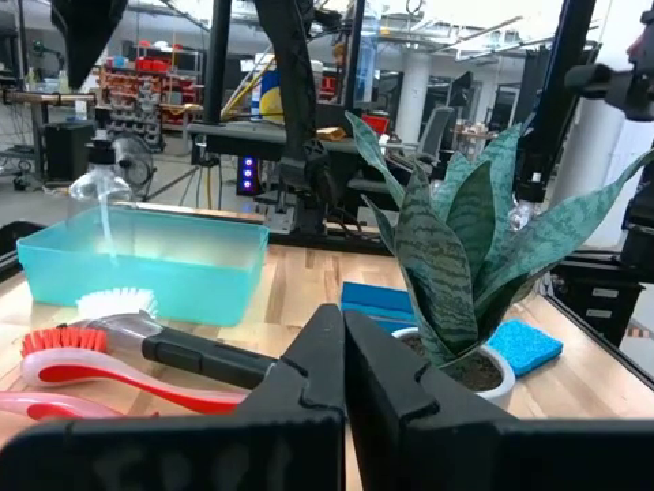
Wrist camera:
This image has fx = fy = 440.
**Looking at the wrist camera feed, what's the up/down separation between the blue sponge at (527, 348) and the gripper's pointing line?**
Go 20.6 cm down.

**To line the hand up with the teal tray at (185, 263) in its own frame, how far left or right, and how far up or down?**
Shift 13.5 cm left and 11.4 cm down.

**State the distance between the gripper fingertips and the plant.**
21.9 cm away.

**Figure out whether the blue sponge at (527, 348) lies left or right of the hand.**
Should be right.

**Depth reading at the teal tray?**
The depth is 45.6 cm.

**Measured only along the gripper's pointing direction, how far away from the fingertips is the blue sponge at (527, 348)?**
It's 31.2 cm.

